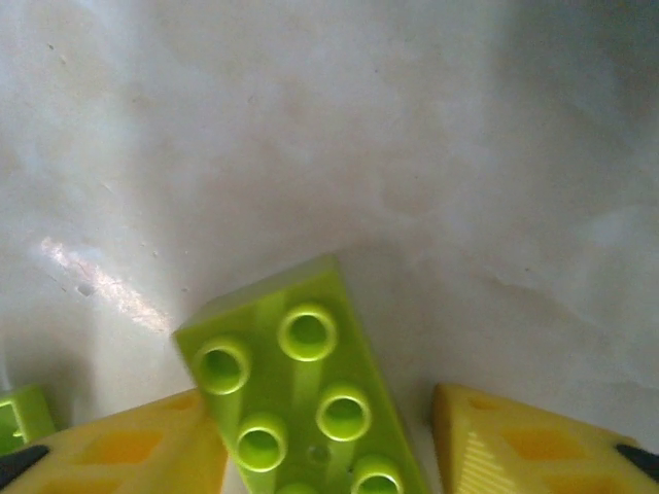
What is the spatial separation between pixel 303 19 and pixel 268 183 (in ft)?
0.11

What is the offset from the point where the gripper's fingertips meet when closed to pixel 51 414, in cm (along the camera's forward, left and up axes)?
(0.1, 6.6, -0.3)

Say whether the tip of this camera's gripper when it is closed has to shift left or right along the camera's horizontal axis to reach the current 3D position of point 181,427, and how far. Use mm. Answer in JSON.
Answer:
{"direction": "left", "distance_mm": 26}

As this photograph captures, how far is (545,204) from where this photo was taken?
86 mm

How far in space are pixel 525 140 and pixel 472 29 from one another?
25 millimetres

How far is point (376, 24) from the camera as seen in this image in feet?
0.27

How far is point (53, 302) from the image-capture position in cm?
9.0

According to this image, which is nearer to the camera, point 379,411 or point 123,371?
point 379,411

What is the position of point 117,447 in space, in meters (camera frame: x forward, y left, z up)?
(0.070, 0.037, -0.034)

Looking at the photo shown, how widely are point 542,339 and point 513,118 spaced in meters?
0.05

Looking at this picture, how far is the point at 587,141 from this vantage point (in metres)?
0.08

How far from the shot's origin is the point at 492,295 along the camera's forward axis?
0.294 ft

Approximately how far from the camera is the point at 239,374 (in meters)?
0.07

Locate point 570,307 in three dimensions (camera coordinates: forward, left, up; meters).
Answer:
(0.090, -0.054, -0.012)

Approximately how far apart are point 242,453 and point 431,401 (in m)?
0.04

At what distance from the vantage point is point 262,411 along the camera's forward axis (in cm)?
7.3

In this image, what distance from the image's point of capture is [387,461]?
7.4 centimetres

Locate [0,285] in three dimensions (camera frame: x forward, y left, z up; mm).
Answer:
(90, 74, -8)

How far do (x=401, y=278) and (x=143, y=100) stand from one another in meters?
0.07

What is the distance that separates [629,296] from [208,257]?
0.09 metres

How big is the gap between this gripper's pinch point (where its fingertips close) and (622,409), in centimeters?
6.8

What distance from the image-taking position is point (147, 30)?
0.267ft

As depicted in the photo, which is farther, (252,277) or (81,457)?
(252,277)
